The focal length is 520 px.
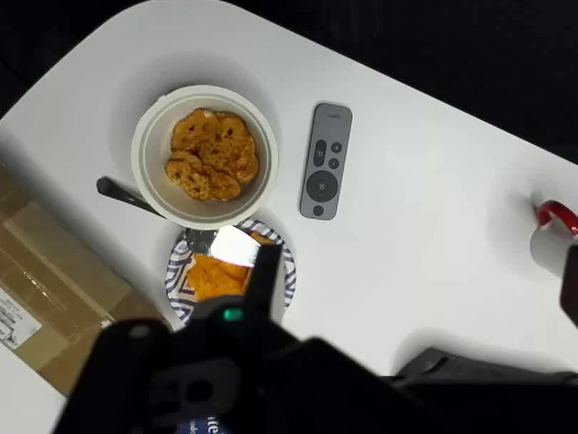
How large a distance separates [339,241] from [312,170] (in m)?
0.098

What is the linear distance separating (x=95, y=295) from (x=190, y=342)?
497 millimetres

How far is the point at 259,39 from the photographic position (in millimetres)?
603

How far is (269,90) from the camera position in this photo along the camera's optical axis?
614 mm

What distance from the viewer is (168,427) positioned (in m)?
0.116

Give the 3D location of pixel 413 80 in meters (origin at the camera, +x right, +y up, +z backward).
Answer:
(0.336, 0.369, -1.379)

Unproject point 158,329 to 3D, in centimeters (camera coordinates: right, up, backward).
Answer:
(-2.7, -2.4, -11.2)

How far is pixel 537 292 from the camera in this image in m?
0.696

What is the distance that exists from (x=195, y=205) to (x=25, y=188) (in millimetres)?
178

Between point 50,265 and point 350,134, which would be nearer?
point 50,265

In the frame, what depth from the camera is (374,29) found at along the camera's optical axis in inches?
53.02

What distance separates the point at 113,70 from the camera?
59.8 centimetres

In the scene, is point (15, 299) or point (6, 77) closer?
point (15, 299)

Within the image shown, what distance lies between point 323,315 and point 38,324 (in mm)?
328

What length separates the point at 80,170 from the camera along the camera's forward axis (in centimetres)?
61.7

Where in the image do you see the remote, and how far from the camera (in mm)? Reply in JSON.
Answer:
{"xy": [326, 161], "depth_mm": 632}

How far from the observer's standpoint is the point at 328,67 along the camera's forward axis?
61.5cm

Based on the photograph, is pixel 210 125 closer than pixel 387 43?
Yes
